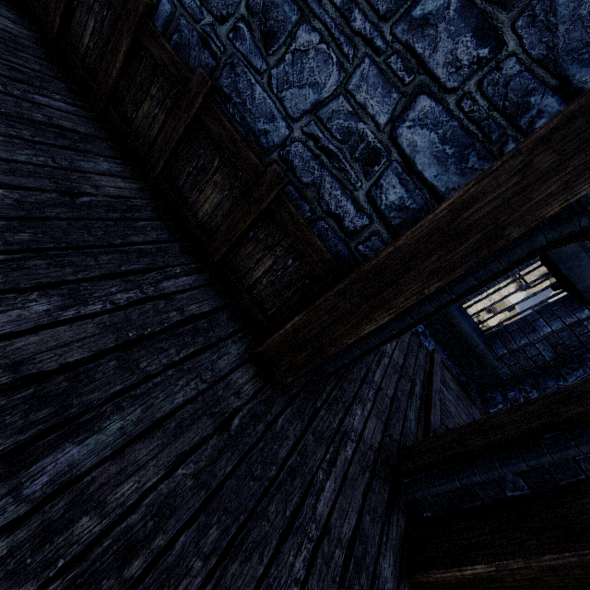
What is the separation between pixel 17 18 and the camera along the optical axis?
2959 millimetres

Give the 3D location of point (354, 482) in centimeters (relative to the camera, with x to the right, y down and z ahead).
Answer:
(50, 158, 249)

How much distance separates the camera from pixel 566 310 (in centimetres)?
604

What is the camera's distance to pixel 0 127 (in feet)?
6.83

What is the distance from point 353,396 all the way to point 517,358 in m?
5.39

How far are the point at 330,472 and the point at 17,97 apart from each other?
154 inches

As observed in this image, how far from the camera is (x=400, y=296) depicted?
1.84 meters

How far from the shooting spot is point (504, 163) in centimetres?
149

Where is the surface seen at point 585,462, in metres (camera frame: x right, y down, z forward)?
(2.04, 1.17, 2.07)

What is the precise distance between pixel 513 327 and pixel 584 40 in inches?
259

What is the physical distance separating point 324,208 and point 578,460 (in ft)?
8.35

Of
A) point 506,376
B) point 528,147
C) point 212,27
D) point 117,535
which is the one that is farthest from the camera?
point 506,376

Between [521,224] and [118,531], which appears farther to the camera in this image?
[521,224]

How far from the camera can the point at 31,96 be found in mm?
2475

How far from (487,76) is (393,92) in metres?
0.51

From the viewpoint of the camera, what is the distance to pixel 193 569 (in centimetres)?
141

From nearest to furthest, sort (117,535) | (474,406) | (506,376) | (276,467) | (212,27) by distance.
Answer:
1. (117,535)
2. (276,467)
3. (212,27)
4. (474,406)
5. (506,376)

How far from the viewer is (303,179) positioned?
87.8 inches

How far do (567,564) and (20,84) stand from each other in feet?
17.1

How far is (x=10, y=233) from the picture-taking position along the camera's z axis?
5.62 ft

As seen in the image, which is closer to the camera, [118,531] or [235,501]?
[118,531]

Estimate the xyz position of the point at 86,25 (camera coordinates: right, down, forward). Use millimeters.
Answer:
(-2013, -2599, 2844)

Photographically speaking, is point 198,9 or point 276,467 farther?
point 198,9
